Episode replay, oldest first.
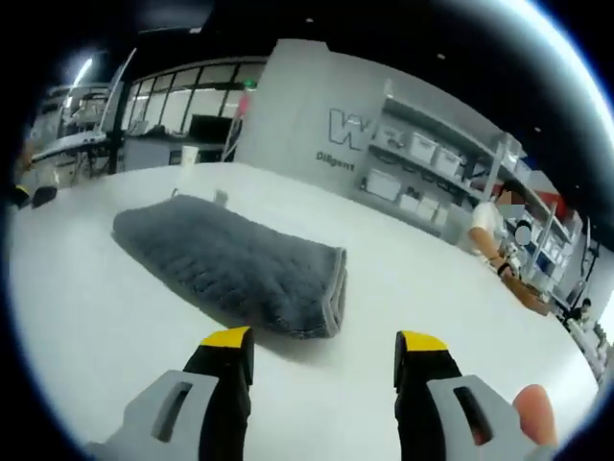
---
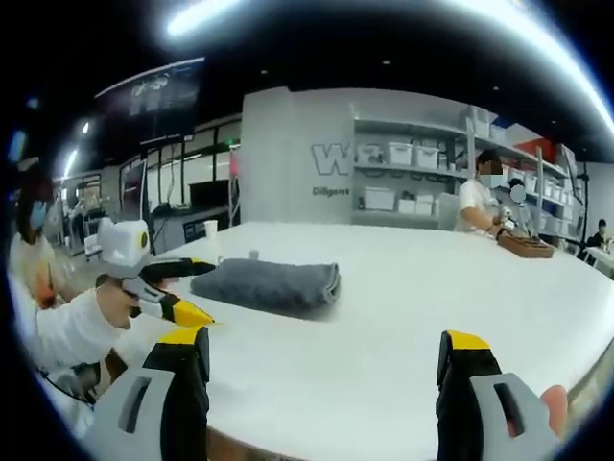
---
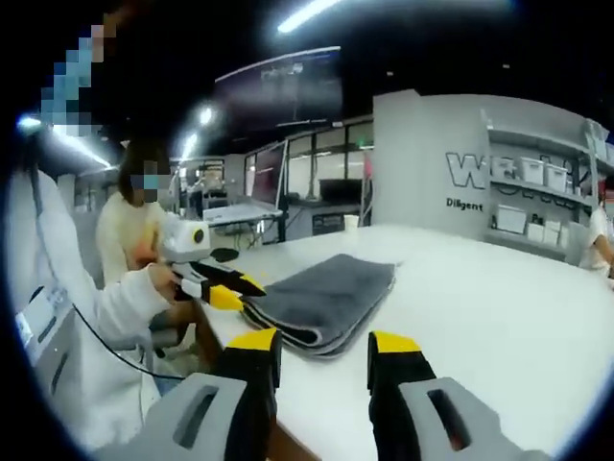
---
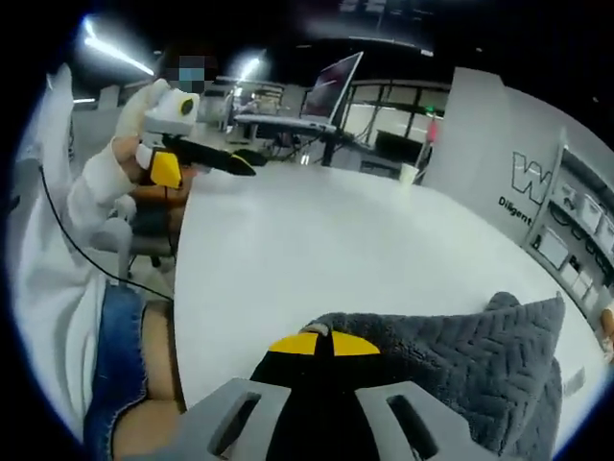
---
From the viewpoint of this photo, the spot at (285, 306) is 149mm away.
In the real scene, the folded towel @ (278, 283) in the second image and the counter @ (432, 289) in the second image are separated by 377mm, point to point.
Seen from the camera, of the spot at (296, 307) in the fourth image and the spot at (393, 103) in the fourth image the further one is the spot at (393, 103) in the fourth image.
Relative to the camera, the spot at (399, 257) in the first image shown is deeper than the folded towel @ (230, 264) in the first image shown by 280mm.
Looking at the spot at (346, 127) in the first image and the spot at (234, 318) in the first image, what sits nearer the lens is the spot at (234, 318) in the first image.
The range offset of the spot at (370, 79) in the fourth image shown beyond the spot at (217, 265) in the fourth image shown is 3343mm.
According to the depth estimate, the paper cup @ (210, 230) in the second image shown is 951mm from the camera.
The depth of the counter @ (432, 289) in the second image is 441mm.
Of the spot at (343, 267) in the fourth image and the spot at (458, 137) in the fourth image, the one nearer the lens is the spot at (343, 267) in the fourth image.
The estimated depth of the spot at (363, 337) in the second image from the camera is 305mm.
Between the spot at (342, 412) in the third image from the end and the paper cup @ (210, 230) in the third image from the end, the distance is 1003mm.
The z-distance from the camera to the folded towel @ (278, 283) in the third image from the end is 434mm.
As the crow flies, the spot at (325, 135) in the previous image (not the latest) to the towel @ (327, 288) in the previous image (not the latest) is 4538mm.
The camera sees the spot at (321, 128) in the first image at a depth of 2396mm.
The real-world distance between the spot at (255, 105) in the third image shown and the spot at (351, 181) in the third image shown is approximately 2910mm.
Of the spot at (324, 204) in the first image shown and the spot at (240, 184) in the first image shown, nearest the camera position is the spot at (240, 184) in the first image shown.
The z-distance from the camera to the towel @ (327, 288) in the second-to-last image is 401mm.
